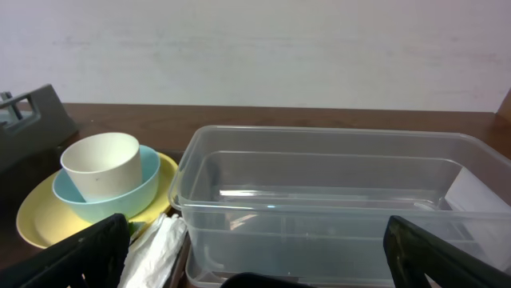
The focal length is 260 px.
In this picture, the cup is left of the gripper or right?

left

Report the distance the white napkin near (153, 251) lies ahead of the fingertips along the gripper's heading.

~11.1 centimetres

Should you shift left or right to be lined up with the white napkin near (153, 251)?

left

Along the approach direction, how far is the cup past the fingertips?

~19.6 centimetres

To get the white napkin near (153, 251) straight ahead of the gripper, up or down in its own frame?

down

